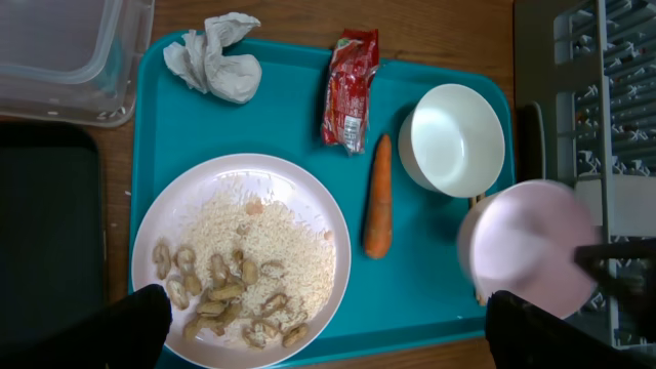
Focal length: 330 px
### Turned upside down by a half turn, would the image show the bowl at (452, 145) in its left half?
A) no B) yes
B)

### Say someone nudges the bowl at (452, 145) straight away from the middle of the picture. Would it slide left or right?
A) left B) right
B)

